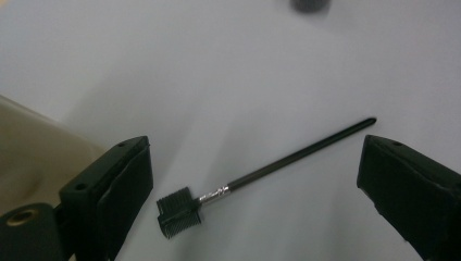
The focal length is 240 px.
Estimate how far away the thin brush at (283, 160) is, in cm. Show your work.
True size ≈ 16.4 cm
Opposite edges: (159, 221), (374, 117)
Size in the image = √((374 - 159)² + (221 - 117)²) = 239 px
Distance = focal length · true size / size in the image = 240 · 16.4 / 239 = 16.5 cm
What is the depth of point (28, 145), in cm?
8.8
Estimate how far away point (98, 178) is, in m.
0.064
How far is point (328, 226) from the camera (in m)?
0.148
